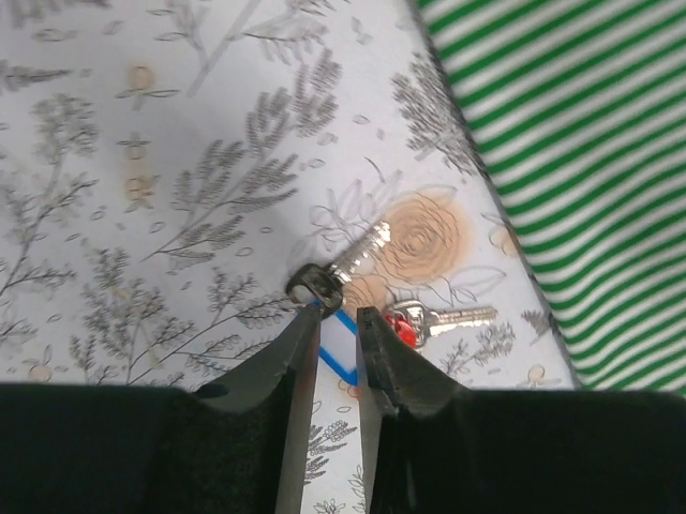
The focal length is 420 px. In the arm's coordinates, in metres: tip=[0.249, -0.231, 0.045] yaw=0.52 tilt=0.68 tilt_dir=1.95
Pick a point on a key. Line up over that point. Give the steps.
Key: pixel (313, 283)
Spot straight below the gripper: (328, 291)
Error right in the image ≈ -0.006 m
Error up in the image ≈ 0.003 m
Image right, in the arm's axes = (cos(yaw), sin(yaw)) = (cos(0.52), sin(0.52)) = (0.868, 0.497)
Image up, in the arm's axes = (-sin(yaw), cos(yaw)) = (-0.497, 0.868)
Move = error right × image right + error up × image up = -0.006 × (0.868, 0.497) + 0.003 × (-0.497, 0.868) = (-0.007, 0.000) m
Goal = tip + move = (0.249, -0.231) + (-0.007, 0.000) = (0.242, -0.231) m
Distance to move = √((-0.007)² + 0.000²) = 0.007 m
Lined up before moving (within 0.02 m)? 0.007 < 0.02, so yes
